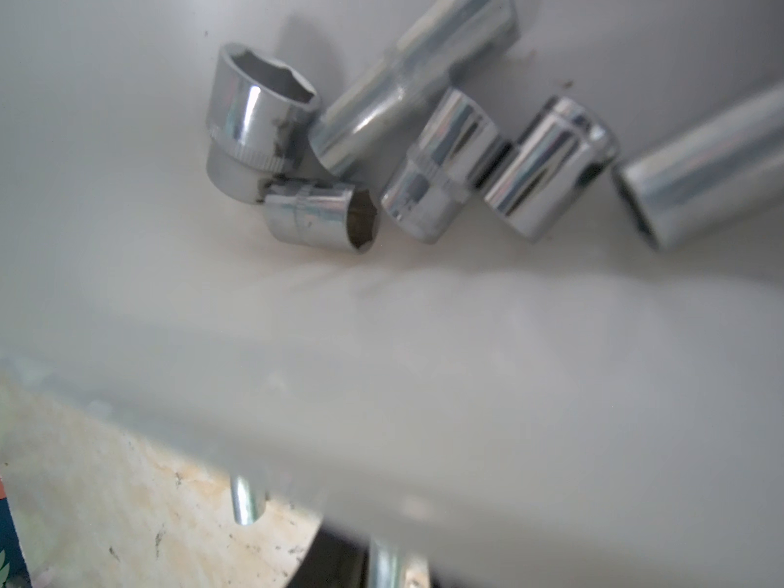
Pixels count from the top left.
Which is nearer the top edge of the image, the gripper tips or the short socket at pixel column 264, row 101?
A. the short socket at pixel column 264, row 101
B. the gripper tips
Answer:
A
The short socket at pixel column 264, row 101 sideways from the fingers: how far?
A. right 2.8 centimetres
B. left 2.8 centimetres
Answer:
B
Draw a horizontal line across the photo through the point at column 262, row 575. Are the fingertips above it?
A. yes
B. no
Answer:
A
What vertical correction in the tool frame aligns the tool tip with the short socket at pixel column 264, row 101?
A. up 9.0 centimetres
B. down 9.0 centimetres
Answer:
A
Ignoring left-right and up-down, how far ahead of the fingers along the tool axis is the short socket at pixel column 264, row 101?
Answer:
2.0 centimetres.
